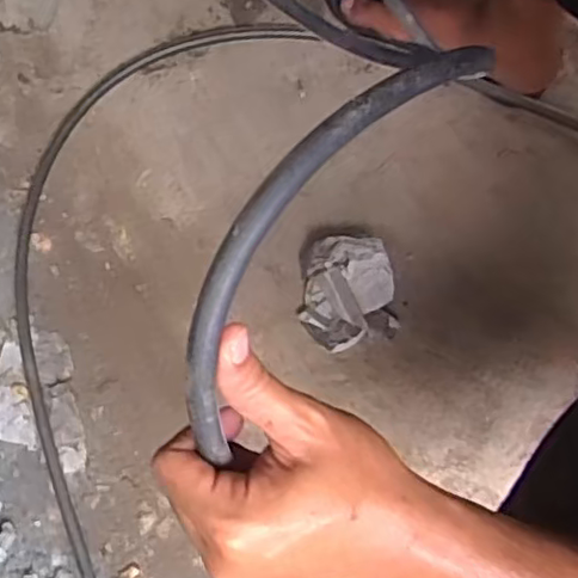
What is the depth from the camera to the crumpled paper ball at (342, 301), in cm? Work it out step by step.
Opposite edges: (344, 234), (344, 351)
Actual span across the view ≈ 12.7 cm
Span in the image = 351 − 234 = 117 px
Focal length ≈ 720 px
Depth = focal length × actual span ÷ span in the image = 720 × 12.7 ÷ 117 = 78.2 cm
